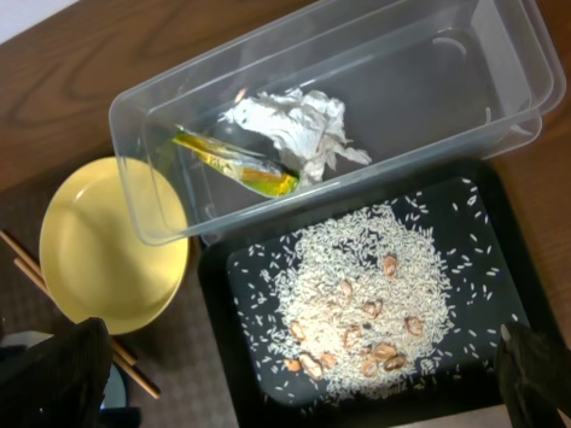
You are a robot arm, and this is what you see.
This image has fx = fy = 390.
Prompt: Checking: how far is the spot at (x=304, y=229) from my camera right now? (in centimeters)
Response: 37.6 cm

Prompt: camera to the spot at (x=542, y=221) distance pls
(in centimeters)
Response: 31.9 cm

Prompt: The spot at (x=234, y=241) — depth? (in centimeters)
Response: 39.1 cm

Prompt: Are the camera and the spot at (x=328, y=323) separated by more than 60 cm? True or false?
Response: false

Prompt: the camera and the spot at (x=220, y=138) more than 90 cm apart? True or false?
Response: false

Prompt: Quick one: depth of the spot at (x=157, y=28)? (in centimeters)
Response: 44.2 cm

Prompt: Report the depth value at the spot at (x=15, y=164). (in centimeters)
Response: 48.8 cm

